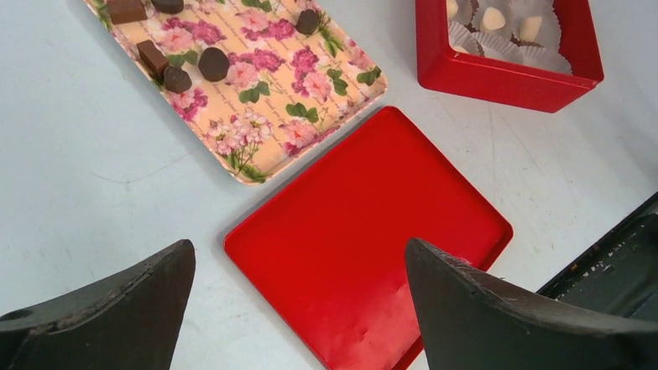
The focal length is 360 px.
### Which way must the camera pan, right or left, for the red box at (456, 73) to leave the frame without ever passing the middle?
left

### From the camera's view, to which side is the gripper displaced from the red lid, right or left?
left

